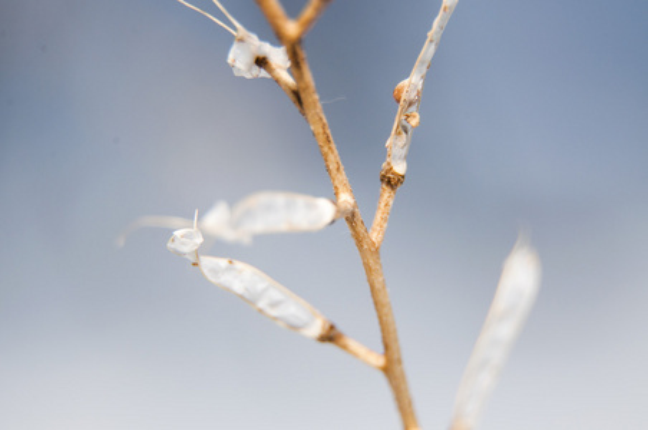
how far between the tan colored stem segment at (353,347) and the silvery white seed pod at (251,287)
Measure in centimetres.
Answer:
1.3 centimeters
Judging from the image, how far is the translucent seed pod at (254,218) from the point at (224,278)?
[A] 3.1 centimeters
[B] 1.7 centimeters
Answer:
B
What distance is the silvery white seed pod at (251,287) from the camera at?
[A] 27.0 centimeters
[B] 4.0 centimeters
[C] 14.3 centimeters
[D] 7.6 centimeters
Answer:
D
